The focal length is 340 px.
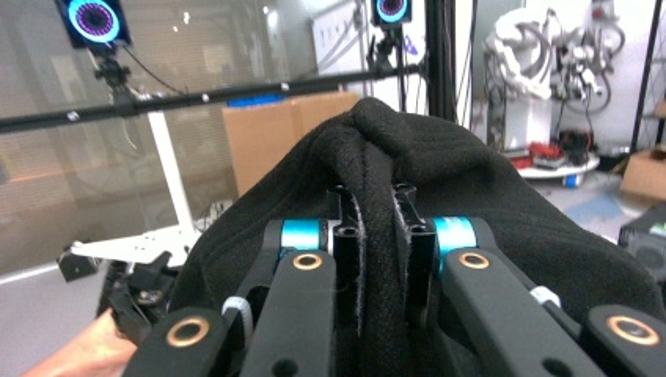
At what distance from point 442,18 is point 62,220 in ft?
8.311

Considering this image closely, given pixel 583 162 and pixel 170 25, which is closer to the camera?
pixel 170 25

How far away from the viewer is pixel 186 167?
2.641 m

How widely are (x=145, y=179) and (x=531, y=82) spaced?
2841 mm

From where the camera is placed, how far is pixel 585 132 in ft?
9.078

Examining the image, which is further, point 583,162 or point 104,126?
point 583,162

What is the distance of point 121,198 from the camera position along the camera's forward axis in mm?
2325

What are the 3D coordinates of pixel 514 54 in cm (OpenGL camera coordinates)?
(134.2, 99.5, -248.7)

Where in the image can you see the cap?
(377, 236)

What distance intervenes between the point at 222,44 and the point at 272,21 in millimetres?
401

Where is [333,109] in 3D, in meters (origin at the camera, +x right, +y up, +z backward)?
(0.011, 0.453, -1.922)

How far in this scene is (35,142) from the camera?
209.0cm

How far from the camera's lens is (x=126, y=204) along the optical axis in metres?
2.347

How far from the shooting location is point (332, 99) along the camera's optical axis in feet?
6.266

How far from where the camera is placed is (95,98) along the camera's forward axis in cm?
209.4

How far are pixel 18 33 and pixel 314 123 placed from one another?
5.585 feet

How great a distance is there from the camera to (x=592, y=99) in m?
2.778

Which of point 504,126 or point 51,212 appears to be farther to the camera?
point 504,126
